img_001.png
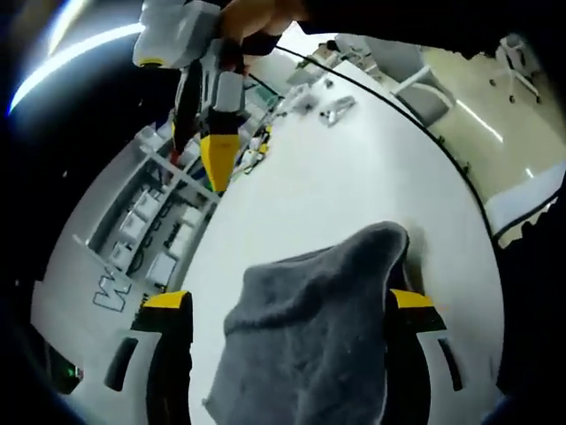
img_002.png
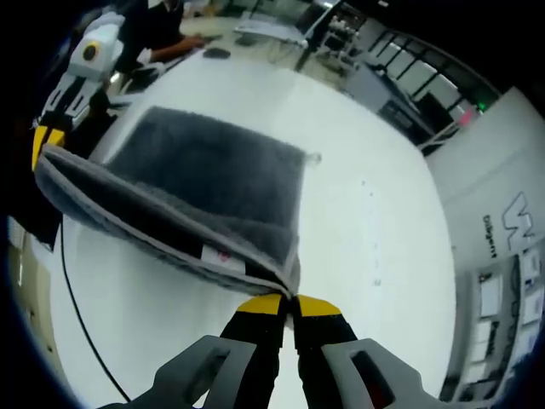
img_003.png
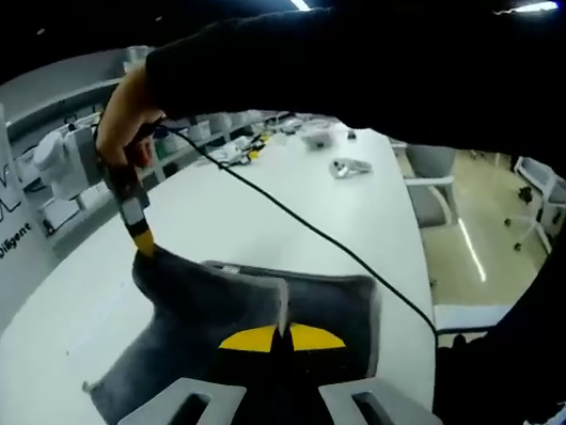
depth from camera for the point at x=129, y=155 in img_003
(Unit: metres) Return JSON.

{"estimate_m": 0.214}

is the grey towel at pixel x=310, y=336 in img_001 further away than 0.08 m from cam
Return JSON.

{"estimate": true}

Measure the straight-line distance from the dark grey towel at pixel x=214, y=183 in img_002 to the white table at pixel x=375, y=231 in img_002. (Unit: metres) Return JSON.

{"estimate_m": 0.311}

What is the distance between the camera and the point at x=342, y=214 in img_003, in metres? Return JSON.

{"estimate_m": 0.486}

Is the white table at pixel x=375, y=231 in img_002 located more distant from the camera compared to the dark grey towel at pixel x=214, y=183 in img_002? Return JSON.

{"estimate": true}

